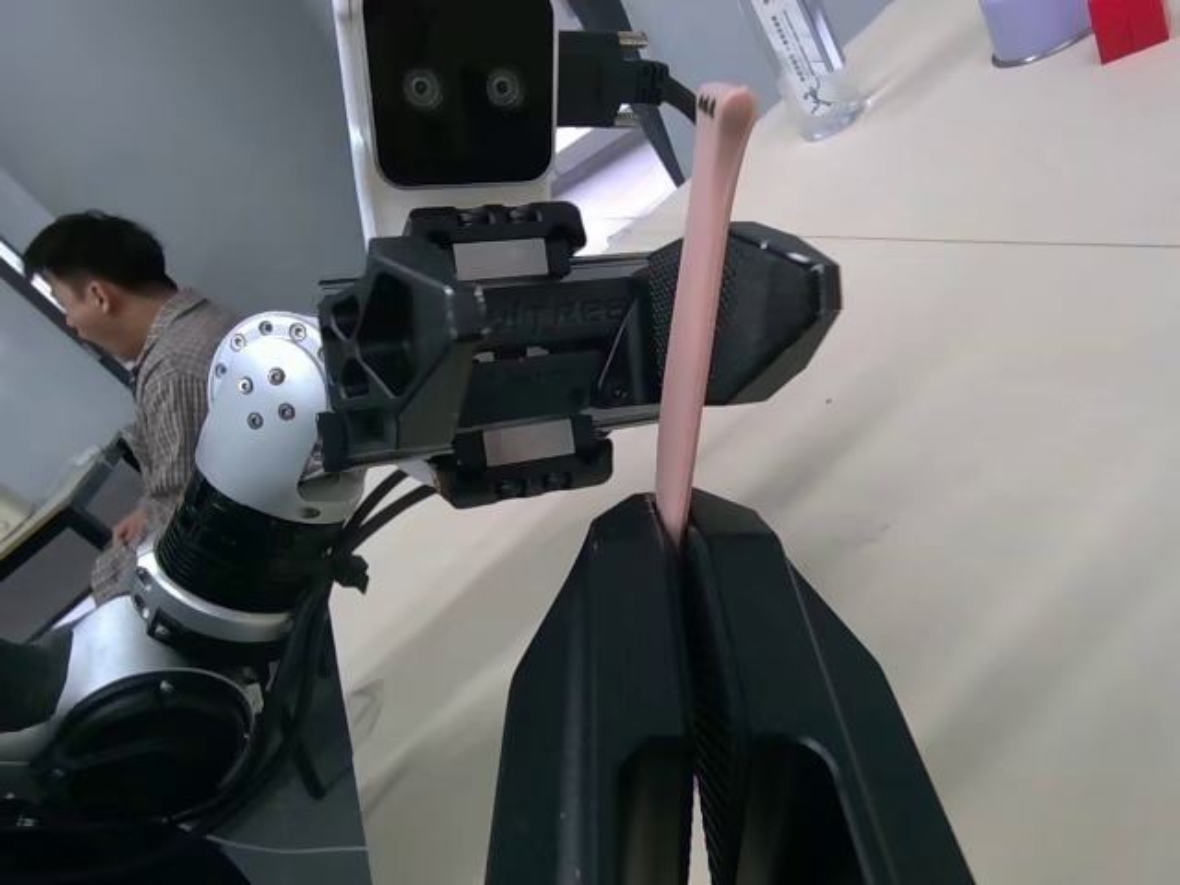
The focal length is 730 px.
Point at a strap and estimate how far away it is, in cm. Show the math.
Position in the image: (692, 312)
Edges: (674, 540), (729, 85)
Apparent size = √((729 − 674)² + (540 − 85)²) = 458 px
Real size ≈ 4.7 cm
Distance = focal length × real size / apparent size = 730 × 4.7 / 458 = 7.5 cm
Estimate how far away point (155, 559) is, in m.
0.256
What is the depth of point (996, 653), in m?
0.197
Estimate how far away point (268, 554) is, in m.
0.252
